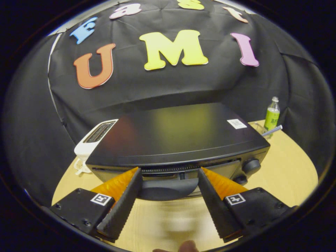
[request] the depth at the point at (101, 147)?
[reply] 192 mm
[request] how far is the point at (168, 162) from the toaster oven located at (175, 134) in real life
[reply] 67 mm
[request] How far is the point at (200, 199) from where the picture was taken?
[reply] 227 mm
